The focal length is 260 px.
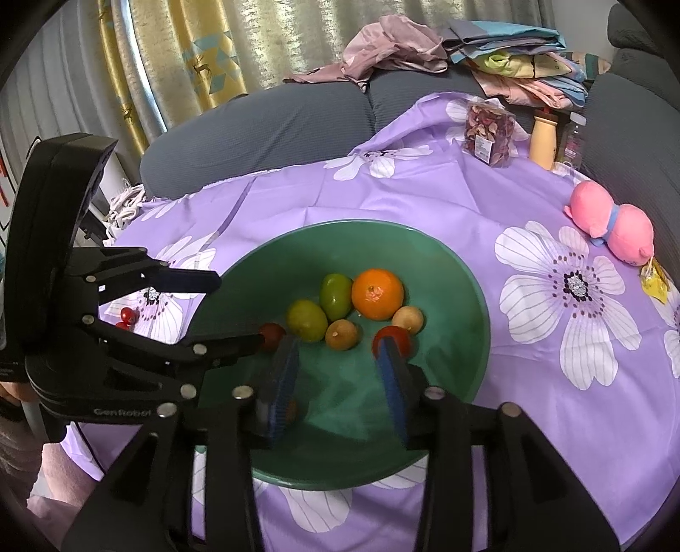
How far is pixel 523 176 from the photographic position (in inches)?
15.52

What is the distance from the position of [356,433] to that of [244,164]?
0.658 m

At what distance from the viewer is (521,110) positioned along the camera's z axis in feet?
1.346

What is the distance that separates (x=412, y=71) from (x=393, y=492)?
0.716 m

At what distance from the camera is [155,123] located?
812mm

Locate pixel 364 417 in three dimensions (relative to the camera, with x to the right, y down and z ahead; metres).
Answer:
(0.017, 0.104, 0.174)

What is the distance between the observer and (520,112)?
41.5 centimetres

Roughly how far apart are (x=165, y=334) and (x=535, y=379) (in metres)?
0.404

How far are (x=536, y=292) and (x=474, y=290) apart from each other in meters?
0.148

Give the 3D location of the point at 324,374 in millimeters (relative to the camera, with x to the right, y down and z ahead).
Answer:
(-14, 80, 206)

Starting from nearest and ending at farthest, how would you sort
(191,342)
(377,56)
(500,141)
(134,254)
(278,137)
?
(191,342) → (134,254) → (500,141) → (377,56) → (278,137)

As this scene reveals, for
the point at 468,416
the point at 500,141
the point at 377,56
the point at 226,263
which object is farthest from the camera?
the point at 377,56

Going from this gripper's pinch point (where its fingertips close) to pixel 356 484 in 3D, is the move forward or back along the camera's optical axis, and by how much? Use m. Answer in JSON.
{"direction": "back", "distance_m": 0.048}

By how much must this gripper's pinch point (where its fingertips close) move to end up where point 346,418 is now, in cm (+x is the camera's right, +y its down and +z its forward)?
(0.2, 6.9, 4.6)

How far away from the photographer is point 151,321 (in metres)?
0.294

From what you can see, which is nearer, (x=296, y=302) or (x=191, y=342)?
(x=191, y=342)

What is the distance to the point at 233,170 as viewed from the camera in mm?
617

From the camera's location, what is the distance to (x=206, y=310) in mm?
187

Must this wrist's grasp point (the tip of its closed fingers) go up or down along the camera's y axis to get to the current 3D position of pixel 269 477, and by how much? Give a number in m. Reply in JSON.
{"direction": "down", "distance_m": 0.052}

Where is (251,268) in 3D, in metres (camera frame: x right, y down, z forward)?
(-0.080, -0.008, 0.222)

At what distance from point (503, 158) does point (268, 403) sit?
1.840 ft

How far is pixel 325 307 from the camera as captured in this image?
236 mm

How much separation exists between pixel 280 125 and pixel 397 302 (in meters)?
0.554

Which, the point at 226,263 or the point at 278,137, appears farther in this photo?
the point at 278,137

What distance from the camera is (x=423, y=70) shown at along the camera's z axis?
43.1 cm

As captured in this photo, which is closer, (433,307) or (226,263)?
(433,307)

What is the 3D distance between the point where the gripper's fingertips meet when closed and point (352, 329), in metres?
0.081
